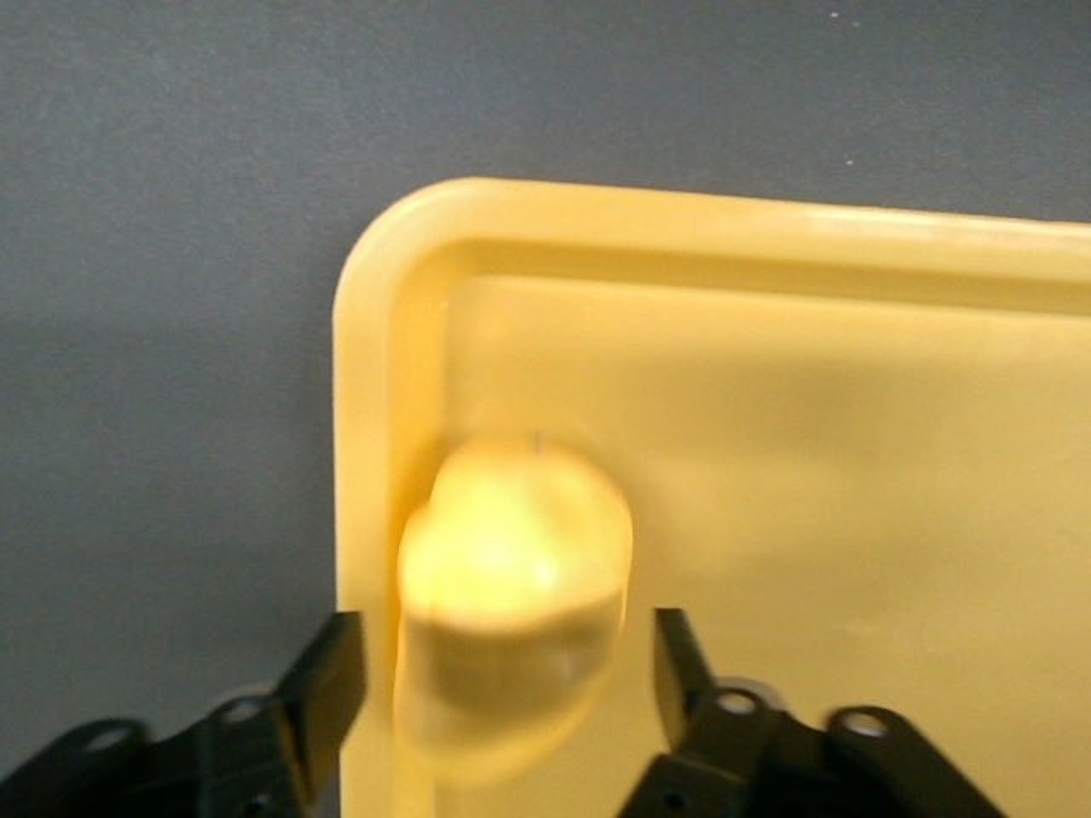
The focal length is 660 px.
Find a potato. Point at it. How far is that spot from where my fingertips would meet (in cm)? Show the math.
Where the fingertips would meet: at (509, 666), depth ≈ 16.4 cm
Potato: at (513, 588), depth ≈ 16.0 cm
Ahead = object depth − fingertip depth = 16.0 − 16.4 = -0.4 cm
Right of the fingertips ≈ 0.1 cm
Down from the fingertips ≈ -2.1 cm
Total distance = √(ahead² + right² + down²) = √((-0.4)² + 0.1² + (-2.1)²) = 2.1 cm
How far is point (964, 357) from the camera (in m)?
0.191
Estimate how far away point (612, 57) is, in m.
0.175
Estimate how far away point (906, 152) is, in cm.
18.2
